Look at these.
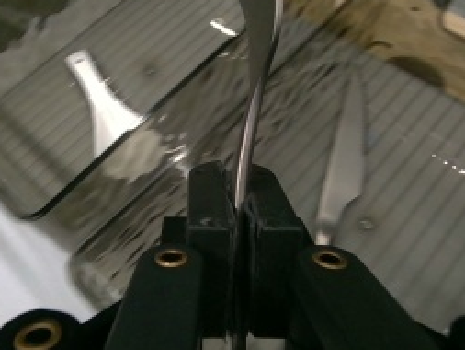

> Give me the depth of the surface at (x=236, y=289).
Roughly 8.3 centimetres.
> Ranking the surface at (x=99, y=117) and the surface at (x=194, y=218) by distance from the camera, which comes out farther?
The surface at (x=99, y=117).
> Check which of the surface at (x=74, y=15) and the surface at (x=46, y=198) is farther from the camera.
The surface at (x=74, y=15).
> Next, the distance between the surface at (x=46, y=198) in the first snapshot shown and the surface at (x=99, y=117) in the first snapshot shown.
Roughly 6.3 centimetres.
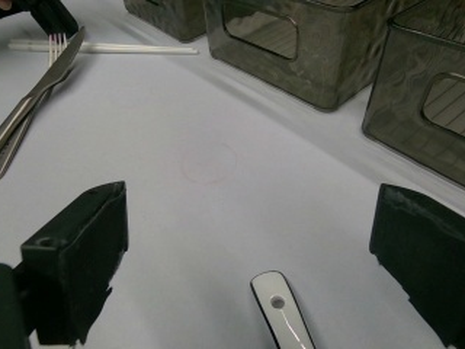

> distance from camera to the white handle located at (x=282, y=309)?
Roughly 14.0 centimetres.
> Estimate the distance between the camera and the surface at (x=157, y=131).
Roughly 24.7 centimetres.
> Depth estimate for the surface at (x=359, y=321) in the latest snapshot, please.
Roughly 14.4 centimetres.
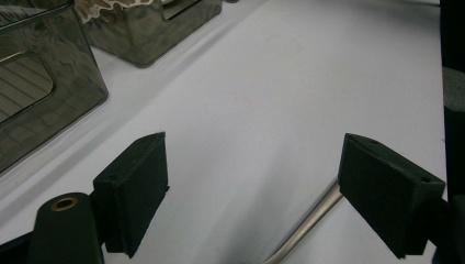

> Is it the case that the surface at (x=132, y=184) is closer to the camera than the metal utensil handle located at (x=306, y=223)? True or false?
True.
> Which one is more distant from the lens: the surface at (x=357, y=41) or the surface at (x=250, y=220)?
The surface at (x=357, y=41).
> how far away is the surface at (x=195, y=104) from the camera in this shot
Roughly 20.4 centimetres.
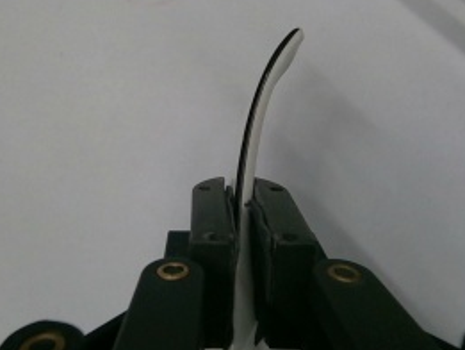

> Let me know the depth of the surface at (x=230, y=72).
Roughly 15.3 centimetres.
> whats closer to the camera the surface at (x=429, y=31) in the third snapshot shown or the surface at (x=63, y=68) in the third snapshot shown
The surface at (x=63, y=68) in the third snapshot shown.
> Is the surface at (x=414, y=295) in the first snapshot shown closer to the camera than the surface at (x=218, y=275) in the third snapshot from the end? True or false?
False.
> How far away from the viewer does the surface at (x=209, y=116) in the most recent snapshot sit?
Roughly 14.8 centimetres.
